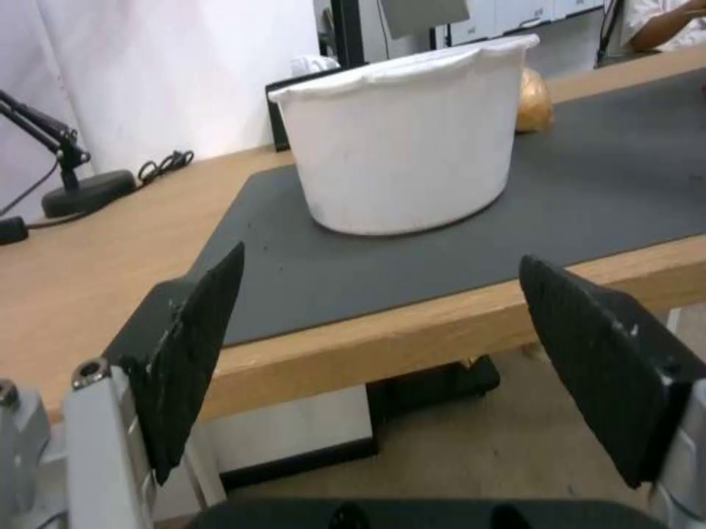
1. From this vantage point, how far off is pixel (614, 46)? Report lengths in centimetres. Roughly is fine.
183 centimetres
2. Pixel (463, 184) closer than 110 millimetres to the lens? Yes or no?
no
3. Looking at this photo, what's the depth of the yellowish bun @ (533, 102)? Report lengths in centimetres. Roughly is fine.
45 centimetres
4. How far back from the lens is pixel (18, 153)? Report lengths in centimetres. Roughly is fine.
76 centimetres
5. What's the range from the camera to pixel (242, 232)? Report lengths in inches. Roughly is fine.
15 inches
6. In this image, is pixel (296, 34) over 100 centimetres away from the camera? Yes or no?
no
